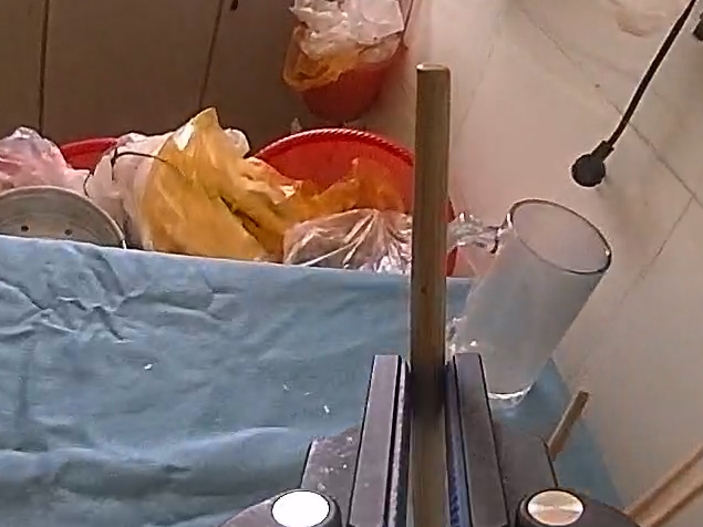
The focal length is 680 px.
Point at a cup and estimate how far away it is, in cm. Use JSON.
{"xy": [552, 257], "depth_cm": 48.5}
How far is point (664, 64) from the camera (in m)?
0.644
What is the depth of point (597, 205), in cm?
72.9
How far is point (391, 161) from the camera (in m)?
0.956
